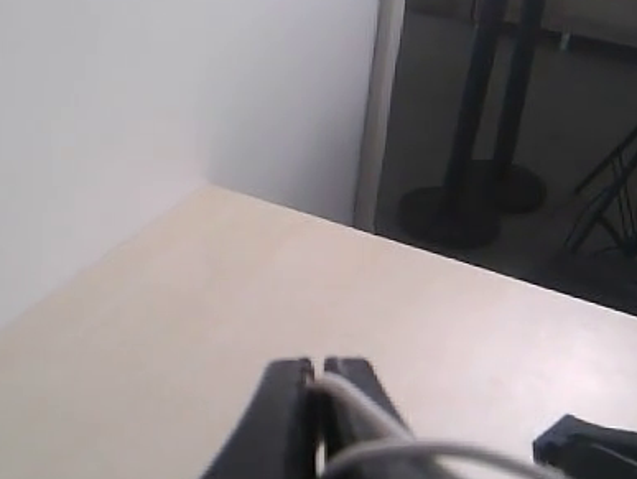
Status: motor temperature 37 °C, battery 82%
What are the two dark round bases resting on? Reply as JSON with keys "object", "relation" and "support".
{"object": "two dark round bases", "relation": "on", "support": "floor"}
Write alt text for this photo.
A gripper's dark fingers reach over a bare, pale tabletop beside white panels, with dark posts on the floor beyond.
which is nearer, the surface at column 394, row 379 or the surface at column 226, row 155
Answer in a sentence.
Depth-wise, of the surface at column 394, row 379 and the surface at column 226, row 155, the nearer is the surface at column 394, row 379.
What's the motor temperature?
The motor temperature is 37 °C.
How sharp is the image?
Soft and slightly blurry
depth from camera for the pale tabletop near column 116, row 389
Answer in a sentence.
The depth of the pale tabletop near column 116, row 389 is 67.7 cm.
